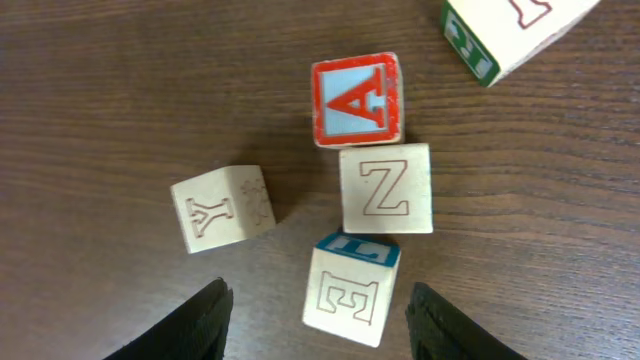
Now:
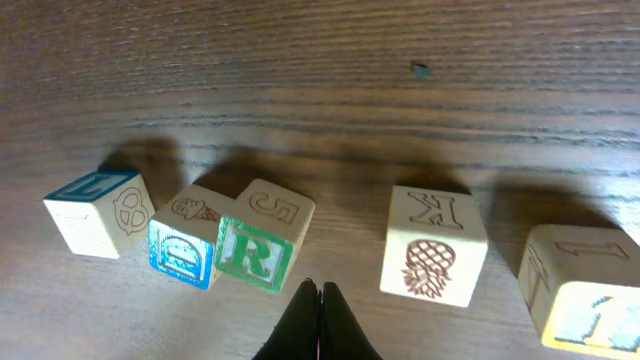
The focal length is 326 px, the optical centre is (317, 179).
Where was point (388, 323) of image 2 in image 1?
out of view
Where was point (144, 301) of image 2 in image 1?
out of view
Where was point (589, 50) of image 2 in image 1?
out of view
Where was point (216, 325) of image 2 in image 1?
out of view
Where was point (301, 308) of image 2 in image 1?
on the gripper
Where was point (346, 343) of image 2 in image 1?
on the gripper
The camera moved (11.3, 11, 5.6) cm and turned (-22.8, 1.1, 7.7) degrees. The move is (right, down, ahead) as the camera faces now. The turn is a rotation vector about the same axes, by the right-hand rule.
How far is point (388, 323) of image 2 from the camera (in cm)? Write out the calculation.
In image 1: out of view, so can't triangulate
Estimated depth ≈ 16.6 cm
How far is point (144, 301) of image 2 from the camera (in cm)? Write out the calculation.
In image 1: out of view, so can't triangulate
Estimated depth ≈ 21.4 cm
